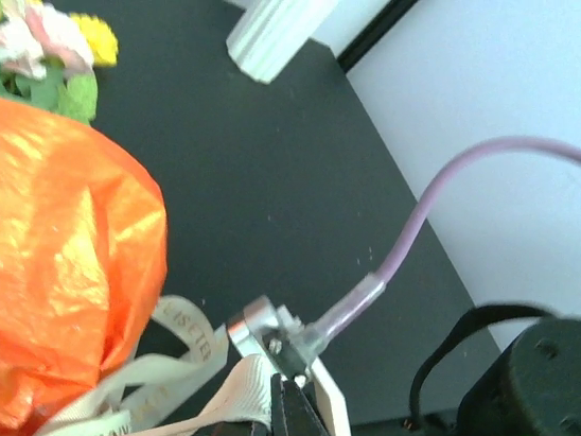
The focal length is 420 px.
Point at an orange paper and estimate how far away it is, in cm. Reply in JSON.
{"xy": [48, 225], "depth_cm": 19.3}
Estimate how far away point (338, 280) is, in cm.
46.6
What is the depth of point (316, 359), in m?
0.183
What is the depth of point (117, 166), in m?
0.222
